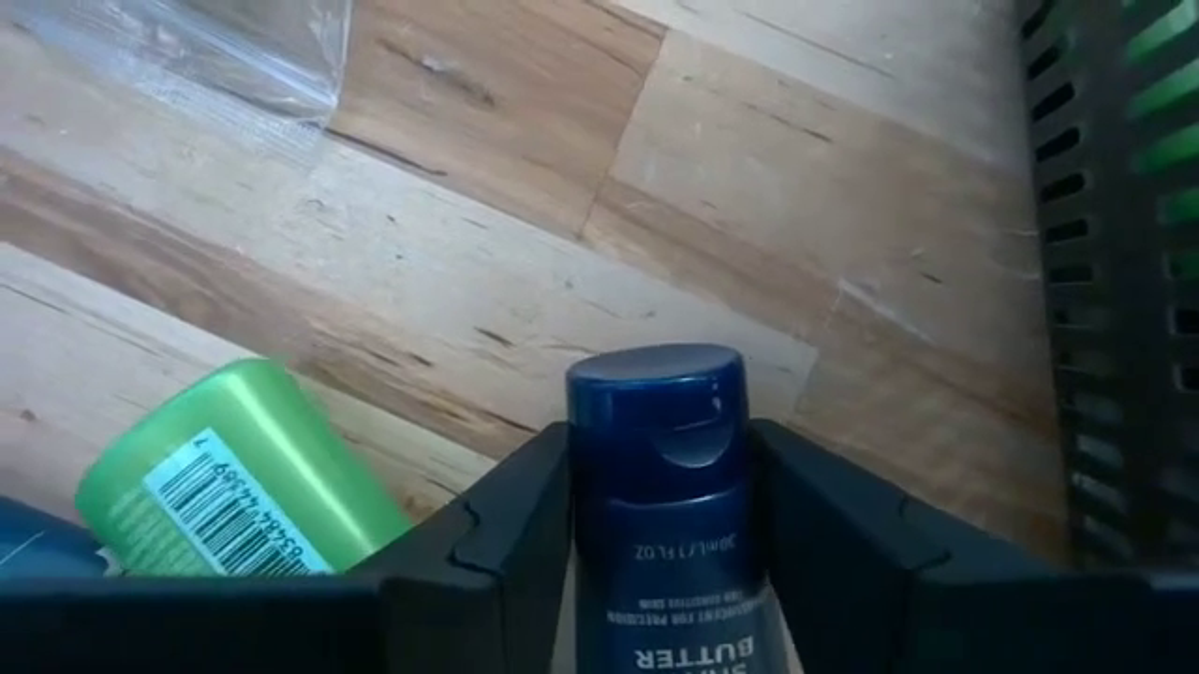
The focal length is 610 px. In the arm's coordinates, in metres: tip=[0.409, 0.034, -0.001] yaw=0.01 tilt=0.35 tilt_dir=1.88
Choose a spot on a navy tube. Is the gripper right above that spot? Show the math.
Navy tube: at (660, 491)
Where the gripper would land: (670, 440)
Offset right in the picture ≈ -0.002 m
Offset up in the picture ≈ -0.003 m
Picture right, in the arm's axes = (cos(yaw), sin(yaw)) = (cos(0.01), sin(0.01)) = (1.000, 0.010)
Picture up, in the arm's axes = (-sin(yaw), cos(yaw)) = (-0.010, 1.000)
Move = offset right · picture right + offset up · picture up = -0.002 · (1.000, 0.010) + (-0.003) · (-0.010, 1.000) = (-0.002, -0.003) m
Target = tip + move = (0.409, 0.034) + (-0.002, -0.003) = (0.407, 0.031) m
Length of the move = √((-0.002)² + (-0.003)²) = 0.004 m
Lined up (within 0.02 m)? 0.004 < 0.02, so yes
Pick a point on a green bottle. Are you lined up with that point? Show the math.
Green bottle: at (236, 476)
Where the gripper would land: (670, 440)
Offset right in the picture ≈ -0.067 m
Offset up in the picture ≈ -0.003 m
Picture right, in the arm's axes = (cos(yaw), sin(yaw)) = (cos(0.01), sin(0.01)) = (1.000, 0.010)
Picture up, in the arm's axes = (-sin(yaw), cos(yaw)) = (-0.010, 1.000)
Move = offset right · picture right + offset up · picture up = -0.067 · (1.000, 0.010) + (-0.003) · (-0.010, 1.000) = (-0.067, -0.004) m
Target = tip + move = (0.409, 0.034) + (-0.067, -0.004) = (0.342, 0.030) m
Length of the move = √((-0.067)² + (-0.004)²) = 0.067 m
Lined up (within 0.02 m)? 0.067 ≥ 0.02, so no
